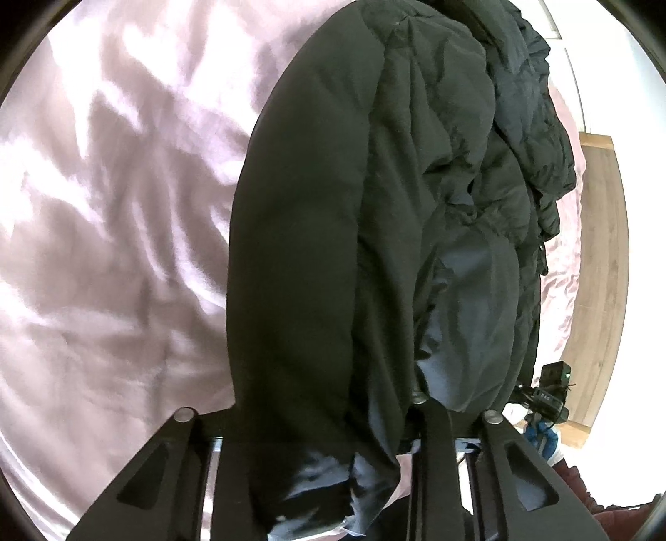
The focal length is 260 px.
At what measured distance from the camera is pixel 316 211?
7.3 cm

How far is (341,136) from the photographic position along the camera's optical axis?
0.075 metres

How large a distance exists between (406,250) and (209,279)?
9.3 centimetres

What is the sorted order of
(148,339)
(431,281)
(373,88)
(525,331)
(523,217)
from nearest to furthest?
1. (373,88)
2. (148,339)
3. (431,281)
4. (523,217)
5. (525,331)

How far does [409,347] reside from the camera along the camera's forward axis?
8.0 centimetres

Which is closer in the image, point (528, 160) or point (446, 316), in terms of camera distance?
point (446, 316)

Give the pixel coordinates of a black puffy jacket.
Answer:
(375,229)

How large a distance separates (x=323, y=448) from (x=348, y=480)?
0.67 inches

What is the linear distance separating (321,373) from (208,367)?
8.4 centimetres

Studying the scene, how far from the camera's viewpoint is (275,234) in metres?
0.071

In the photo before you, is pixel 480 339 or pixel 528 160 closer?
pixel 480 339

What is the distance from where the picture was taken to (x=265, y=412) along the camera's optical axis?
6.5 cm

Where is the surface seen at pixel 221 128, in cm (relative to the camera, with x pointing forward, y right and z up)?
(10.4, -5.8, 7.8)

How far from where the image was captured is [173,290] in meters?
0.108

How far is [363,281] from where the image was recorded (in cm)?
7.9

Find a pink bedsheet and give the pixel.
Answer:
[117, 208]

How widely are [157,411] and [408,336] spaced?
5.39 inches

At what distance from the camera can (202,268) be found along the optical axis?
0.375ft

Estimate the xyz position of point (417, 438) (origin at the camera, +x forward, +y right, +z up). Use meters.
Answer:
(0.069, 0.026, -0.050)
